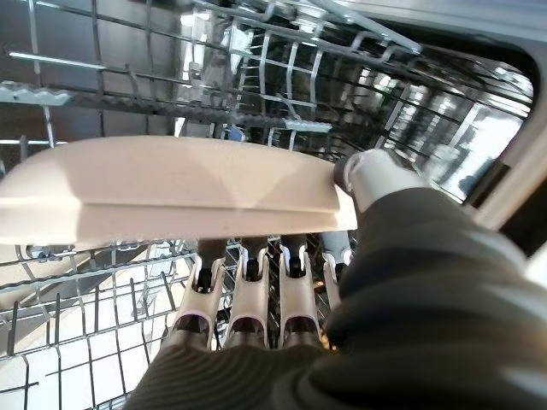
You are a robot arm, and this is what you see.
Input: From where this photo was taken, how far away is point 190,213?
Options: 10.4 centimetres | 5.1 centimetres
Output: 10.4 centimetres
